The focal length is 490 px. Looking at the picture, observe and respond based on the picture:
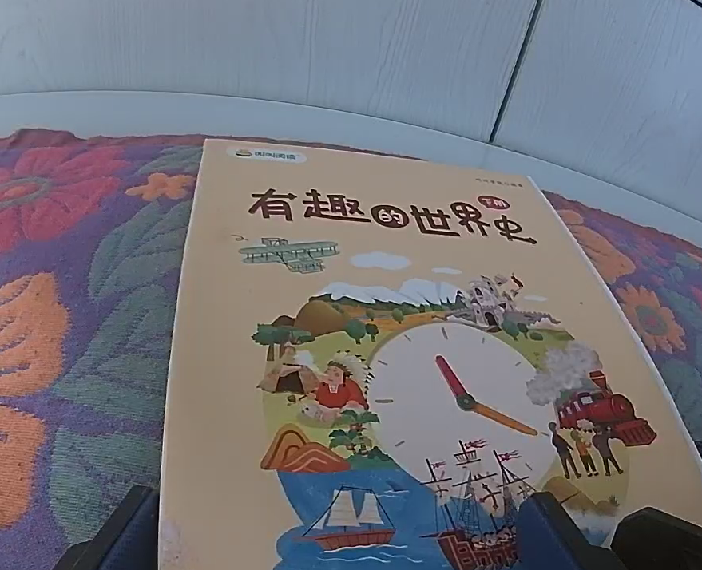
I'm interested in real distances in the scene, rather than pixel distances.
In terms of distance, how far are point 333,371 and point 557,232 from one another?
14.2 centimetres

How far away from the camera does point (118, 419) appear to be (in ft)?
0.39

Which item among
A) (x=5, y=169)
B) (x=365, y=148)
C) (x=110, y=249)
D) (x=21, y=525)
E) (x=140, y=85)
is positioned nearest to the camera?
(x=21, y=525)

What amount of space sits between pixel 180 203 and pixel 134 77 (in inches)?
7.61

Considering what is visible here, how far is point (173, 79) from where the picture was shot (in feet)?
1.05

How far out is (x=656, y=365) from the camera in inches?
7.15

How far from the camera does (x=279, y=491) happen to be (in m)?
0.11

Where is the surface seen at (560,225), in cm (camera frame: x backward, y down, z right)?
(-22.5, -3.2, 10.2)

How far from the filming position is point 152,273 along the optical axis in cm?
16.1

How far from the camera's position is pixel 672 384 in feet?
0.57

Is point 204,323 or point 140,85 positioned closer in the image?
point 204,323

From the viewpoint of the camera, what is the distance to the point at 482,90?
32.4cm

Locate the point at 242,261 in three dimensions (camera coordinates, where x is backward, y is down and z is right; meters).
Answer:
(-0.163, -0.008, -0.036)

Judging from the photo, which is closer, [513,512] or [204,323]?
[513,512]

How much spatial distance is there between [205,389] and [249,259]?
0.05 m

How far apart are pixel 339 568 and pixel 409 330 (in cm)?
7.8

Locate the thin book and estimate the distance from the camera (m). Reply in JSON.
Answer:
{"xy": [384, 405], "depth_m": 0.131}

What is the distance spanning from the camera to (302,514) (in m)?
0.10
